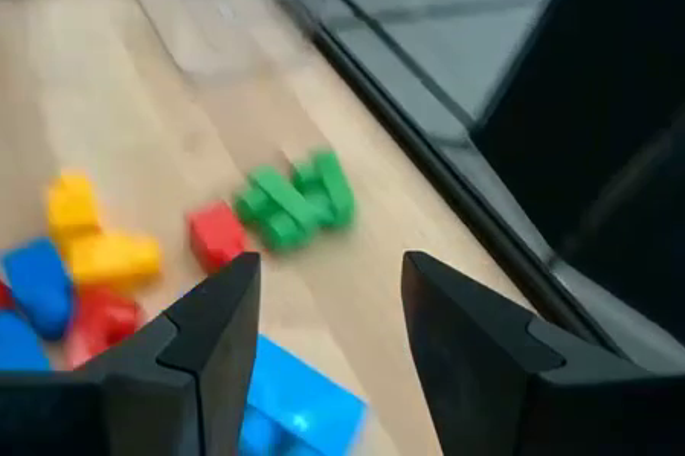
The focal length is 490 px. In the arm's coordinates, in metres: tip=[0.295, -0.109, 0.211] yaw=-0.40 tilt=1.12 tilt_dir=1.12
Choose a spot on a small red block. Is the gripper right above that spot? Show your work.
Small red block: pixel (217, 237)
Spot straight below the gripper: below the image
Gap right in the image ≈ -0.038 m
Gap up in the image ≈ 0.147 m
Image right, in the arm's axes = (cos(yaw), sin(yaw)) = (cos(-0.40), sin(-0.40)) = (0.921, -0.389)
Image up, in the arm's axes = (-sin(yaw), cos(yaw)) = (0.389, 0.921)
Move = gap right × image right + gap up × image up = -0.038 × (0.921, -0.389) + 0.147 × (0.389, 0.921) = (0.022, 0.150) m
Goal = tip + move = (0.295, -0.109) + (0.022, 0.150) = (0.317, 0.041) m
Distance to move = √(0.022² + 0.150²) = 0.152 m
Lined up (within 0.02 m)? 0.152 ≥ 0.02, so no
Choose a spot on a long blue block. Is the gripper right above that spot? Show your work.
Long blue block: pixel (34, 270)
Spot straight below the gripper: below the image
Gap right in the image ≈ -0.148 m
Gap up in the image ≈ 0.109 m
Image right, in the arm's axes = (cos(yaw), sin(yaw)) = (cos(-0.40), sin(-0.40)) = (0.921, -0.389)
Image up, in the arm's axes = (-sin(yaw), cos(yaw)) = (0.389, 0.921)
Move = gap right × image right + gap up × image up = -0.148 × (0.921, -0.389) + 0.109 × (0.389, 0.921) = (-0.094, 0.158) m
Goal = tip + move = (0.295, -0.109) + (-0.094, 0.158) = (0.201, 0.049) m
Distance to move = √((-0.094)² + 0.158²) = 0.184 m
Lined up (within 0.02 m)? 0.184 ≥ 0.02, so no
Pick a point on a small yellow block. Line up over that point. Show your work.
Small yellow block: pixel (113, 258)
Spot straight below the gripper: below the image
Gap right in the image ≈ -0.103 m
Gap up in the image ≈ 0.123 m
Image right, in the arm's axes = (cos(yaw), sin(yaw)) = (cos(-0.40), sin(-0.40)) = (0.921, -0.389)
Image up, in the arm's axes = (-sin(yaw), cos(yaw)) = (0.389, 0.921)
Move = gap right × image right + gap up × image up = -0.103 × (0.921, -0.389) + 0.123 × (0.389, 0.921) = (-0.047, 0.153) m
Goal = tip + move = (0.295, -0.109) + (-0.047, 0.153) = (0.248, 0.044) m
Distance to move = √((-0.047)² + 0.153²) = 0.160 m
Lined up before the move (within 0.02 m)? 0.160 ≥ 0.02, so no
